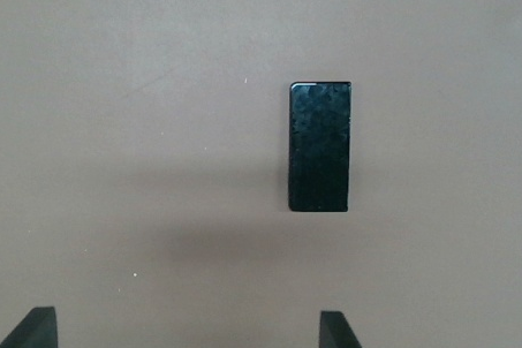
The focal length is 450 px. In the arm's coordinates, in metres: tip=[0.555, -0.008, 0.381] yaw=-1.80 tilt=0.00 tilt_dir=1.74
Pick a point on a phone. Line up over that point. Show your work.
Phone: pixel (319, 104)
Where the gripper would land: (210, 170)
Offset right in the picture ≈ 0.128 m
Offset up in the picture ≈ 0.079 m
Picture right, in the arm's axes = (cos(yaw), sin(yaw)) = (cos(-1.80), sin(-1.80)) = (-0.227, -0.974)
Picture up, in the arm's axes = (-sin(yaw), cos(yaw)) = (0.974, -0.227)
Move = offset right × picture right + offset up × picture up = 0.128 × (-0.227, -0.974) + 0.079 × (0.974, -0.227) = (0.048, -0.143) m
Target = tip + move = (0.555, -0.008) + (0.048, -0.143) = (0.603, -0.151) m
Distance to move = √(0.048² + (-0.143)²) = 0.151 m
Lined up before the move (within 0.02 m)? 0.151 ≥ 0.02, so no
